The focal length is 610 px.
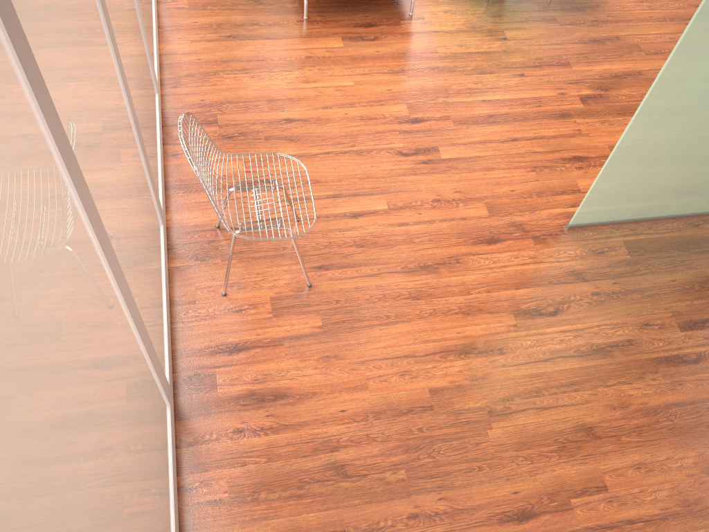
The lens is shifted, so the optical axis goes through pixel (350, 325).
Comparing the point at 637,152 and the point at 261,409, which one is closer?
the point at 261,409

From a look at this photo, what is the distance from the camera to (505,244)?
11.4 feet

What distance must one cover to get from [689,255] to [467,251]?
4.31ft

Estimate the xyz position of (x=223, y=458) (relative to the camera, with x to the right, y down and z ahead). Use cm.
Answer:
(-56, 59, 271)

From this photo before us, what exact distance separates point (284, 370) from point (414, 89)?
88.4 inches

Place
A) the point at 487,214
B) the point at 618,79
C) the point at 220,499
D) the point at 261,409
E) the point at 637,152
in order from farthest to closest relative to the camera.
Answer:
the point at 618,79
the point at 487,214
the point at 637,152
the point at 261,409
the point at 220,499

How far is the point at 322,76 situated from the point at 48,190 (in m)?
3.10

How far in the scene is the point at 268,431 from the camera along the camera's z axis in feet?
9.16

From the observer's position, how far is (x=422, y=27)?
14.5 feet

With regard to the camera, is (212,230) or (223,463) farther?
(212,230)

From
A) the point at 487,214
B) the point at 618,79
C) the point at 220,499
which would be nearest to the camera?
the point at 220,499

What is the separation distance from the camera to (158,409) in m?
2.40

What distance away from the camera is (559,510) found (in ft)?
8.91

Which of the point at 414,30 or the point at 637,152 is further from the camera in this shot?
the point at 414,30

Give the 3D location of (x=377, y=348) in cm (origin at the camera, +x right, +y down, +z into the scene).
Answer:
(13, 12, 306)

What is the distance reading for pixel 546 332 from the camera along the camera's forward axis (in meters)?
3.19

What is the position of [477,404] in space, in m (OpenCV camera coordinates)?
(0.61, 0.38, 2.95)

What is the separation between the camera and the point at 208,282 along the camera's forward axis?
10.4 feet

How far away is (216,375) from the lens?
291 centimetres

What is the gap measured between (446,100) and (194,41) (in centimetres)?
175

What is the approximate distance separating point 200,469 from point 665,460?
2150mm

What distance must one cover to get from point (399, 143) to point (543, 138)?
95 centimetres

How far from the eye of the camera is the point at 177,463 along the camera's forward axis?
268 cm
